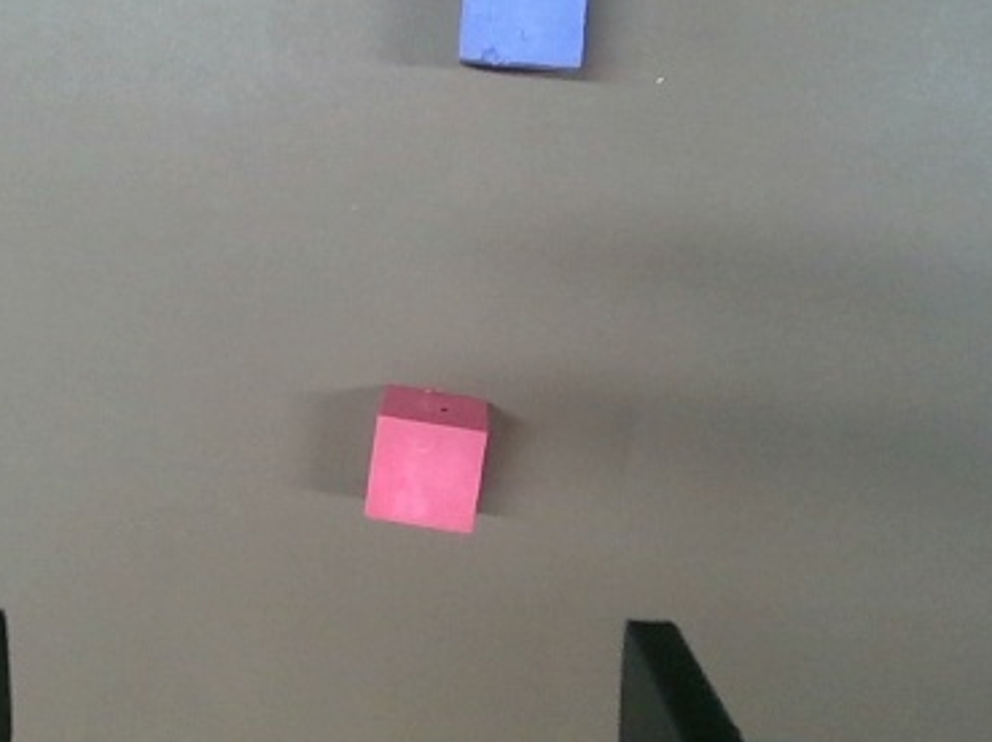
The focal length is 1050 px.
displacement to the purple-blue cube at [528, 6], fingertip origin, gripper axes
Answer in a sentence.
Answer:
Seen from the gripper's frame, the fingertips reach the purple-blue cube at [528, 6] by moving 3.2 inches right, 6.7 inches up and 14.6 inches forward.
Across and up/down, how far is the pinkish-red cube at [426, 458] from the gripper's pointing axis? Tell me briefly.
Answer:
Shift 1.3 inches right and 2.6 inches down.
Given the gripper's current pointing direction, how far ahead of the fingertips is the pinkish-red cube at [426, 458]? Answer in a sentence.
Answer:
The approach depth from the fingertips to the pinkish-red cube at [426, 458] is about 15.5 inches.
